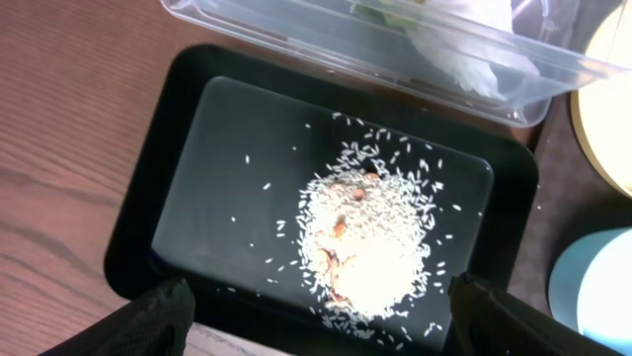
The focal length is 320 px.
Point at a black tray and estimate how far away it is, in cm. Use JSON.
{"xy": [251, 102], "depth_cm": 26.1}
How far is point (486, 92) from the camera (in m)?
0.246
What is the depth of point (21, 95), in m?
0.266
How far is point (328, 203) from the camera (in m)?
0.254
